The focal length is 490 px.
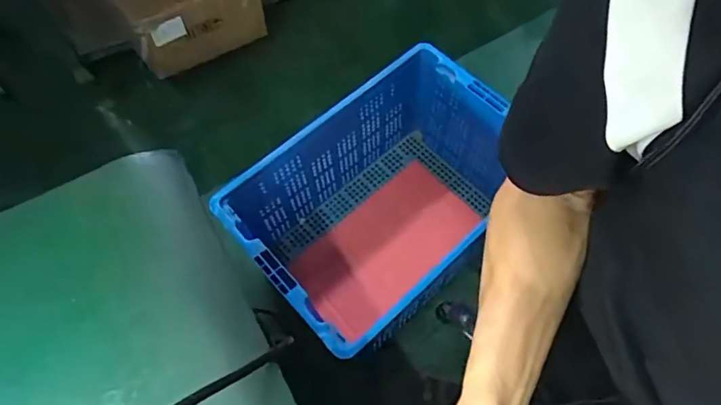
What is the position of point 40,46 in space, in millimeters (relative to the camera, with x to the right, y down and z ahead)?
(-889, -433, 1365)

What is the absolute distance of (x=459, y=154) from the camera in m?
1.193

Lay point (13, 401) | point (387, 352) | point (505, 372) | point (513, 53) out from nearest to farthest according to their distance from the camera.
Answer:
1. point (505, 372)
2. point (13, 401)
3. point (387, 352)
4. point (513, 53)

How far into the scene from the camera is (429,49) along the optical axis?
3.431ft

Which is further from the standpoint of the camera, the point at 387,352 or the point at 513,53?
the point at 513,53

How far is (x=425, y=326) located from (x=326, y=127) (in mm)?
478

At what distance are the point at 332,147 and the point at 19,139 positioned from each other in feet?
3.468

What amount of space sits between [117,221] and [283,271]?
0.450m

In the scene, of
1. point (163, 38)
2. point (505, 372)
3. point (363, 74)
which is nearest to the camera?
point (505, 372)

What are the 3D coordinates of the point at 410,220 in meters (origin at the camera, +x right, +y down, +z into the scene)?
(0.133, 0.047, 1.294)

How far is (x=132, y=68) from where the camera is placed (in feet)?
4.450

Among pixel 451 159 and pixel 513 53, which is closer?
pixel 451 159

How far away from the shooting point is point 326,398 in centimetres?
98.9

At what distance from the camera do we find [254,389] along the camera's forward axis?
1.179 feet

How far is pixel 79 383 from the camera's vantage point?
368 millimetres

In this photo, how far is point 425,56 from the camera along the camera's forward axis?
1.051 meters

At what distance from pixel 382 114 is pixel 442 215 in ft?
0.979

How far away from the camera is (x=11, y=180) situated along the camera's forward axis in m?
1.533

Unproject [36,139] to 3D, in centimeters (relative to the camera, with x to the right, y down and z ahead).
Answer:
(-99.7, -19.3, 151.5)

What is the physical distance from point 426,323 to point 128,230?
2.515 ft

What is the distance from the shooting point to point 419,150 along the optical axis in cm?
132.2

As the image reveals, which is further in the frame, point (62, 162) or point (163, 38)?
point (62, 162)

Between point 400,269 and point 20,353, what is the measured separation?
0.914 m
